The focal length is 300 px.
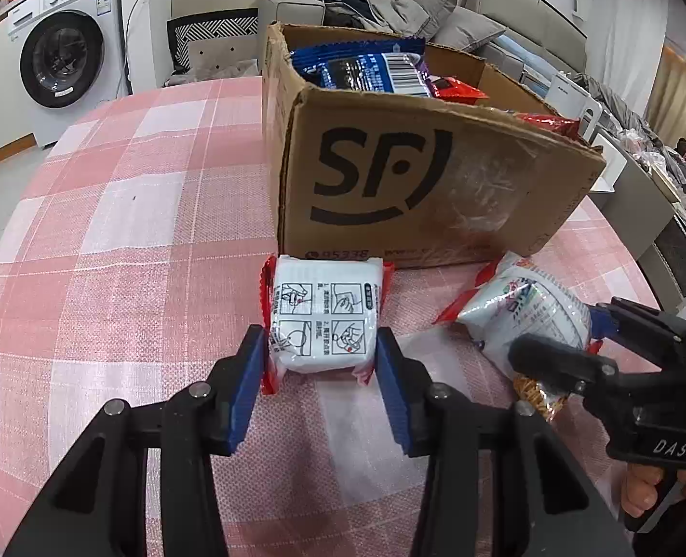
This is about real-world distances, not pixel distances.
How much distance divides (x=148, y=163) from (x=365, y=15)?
1425 millimetres

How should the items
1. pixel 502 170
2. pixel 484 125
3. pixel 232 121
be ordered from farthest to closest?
1. pixel 232 121
2. pixel 502 170
3. pixel 484 125

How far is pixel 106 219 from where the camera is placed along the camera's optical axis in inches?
6.64

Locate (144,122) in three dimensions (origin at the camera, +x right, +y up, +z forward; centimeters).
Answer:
(-22.5, 17.6, 24.9)

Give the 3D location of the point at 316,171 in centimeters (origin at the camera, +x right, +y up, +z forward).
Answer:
(-1.0, 4.1, 10.9)

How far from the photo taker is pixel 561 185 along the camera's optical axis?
14.6cm

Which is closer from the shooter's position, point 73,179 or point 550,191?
point 550,191

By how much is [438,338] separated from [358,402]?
6.1cm

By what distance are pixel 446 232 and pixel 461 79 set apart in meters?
0.190

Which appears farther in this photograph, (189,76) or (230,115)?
(189,76)

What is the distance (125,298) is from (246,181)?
0.127 metres

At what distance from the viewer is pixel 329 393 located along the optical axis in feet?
0.455

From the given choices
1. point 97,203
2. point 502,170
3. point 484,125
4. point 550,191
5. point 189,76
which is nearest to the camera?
point 484,125

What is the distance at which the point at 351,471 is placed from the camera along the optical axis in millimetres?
118

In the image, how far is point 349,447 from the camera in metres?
0.125

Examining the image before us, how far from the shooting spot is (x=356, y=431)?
0.130 metres

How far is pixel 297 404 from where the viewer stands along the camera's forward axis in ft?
0.436

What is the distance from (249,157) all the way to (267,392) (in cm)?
19.5

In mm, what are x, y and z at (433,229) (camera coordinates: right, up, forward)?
(49, 26, 155)

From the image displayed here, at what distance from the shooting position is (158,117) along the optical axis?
25.8cm

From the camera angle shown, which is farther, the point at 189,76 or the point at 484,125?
the point at 189,76

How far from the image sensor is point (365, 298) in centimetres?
13.9

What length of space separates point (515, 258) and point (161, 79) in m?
1.734
